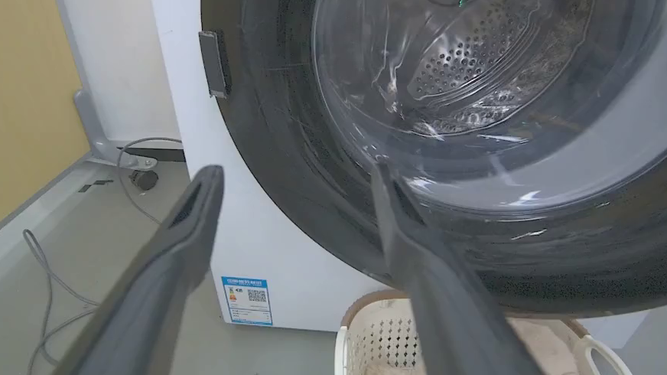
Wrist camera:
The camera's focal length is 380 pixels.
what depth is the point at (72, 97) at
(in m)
0.918
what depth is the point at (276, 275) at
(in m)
0.547
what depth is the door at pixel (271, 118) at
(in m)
0.373
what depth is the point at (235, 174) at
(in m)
0.445
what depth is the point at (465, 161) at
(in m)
0.443
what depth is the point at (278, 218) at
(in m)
0.483
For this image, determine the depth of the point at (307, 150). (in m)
0.398
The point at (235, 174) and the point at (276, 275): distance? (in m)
0.179
